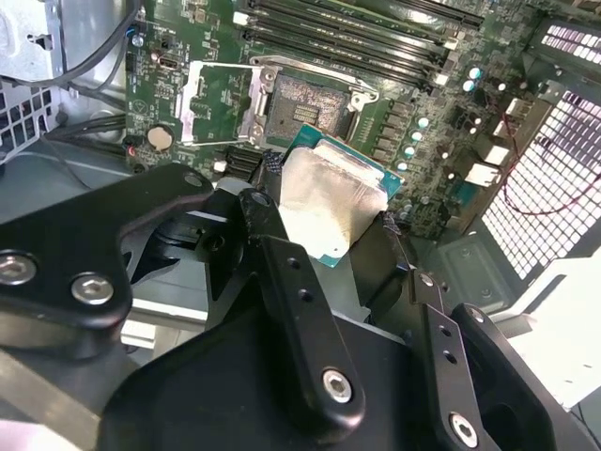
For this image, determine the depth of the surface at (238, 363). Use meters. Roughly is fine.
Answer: 0.07m.
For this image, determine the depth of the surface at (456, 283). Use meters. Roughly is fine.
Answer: 0.29m.
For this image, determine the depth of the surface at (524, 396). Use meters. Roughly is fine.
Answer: 0.09m.
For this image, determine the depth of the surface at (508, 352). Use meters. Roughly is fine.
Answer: 0.10m.
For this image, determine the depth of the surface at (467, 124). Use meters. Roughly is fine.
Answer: 0.30m.
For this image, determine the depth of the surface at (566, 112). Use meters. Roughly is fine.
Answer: 0.25m.
